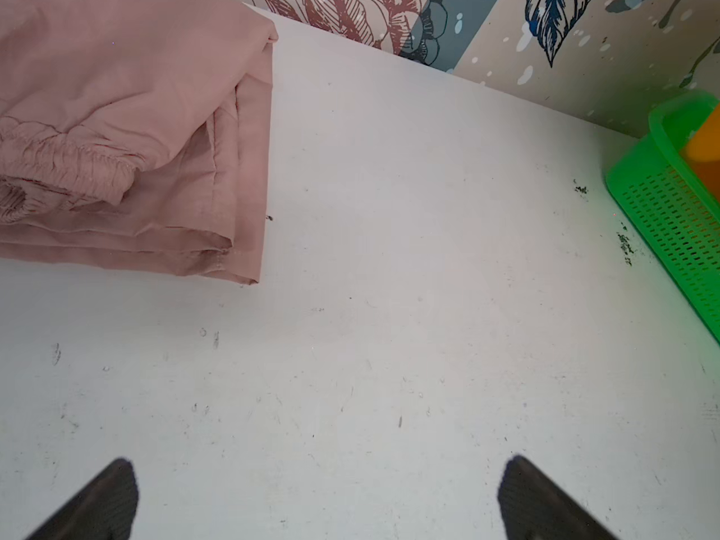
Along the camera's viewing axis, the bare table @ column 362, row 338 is 12.8 in out.
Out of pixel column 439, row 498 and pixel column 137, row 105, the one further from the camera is pixel column 439, row 498.
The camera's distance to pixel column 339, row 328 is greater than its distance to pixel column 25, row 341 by 4.1 in.
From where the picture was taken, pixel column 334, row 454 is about 11.1 in away.
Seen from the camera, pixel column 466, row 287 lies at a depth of 15.8 in.
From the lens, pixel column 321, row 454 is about 10.9 in away.
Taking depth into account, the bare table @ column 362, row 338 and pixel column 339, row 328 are 0.9 in apart.
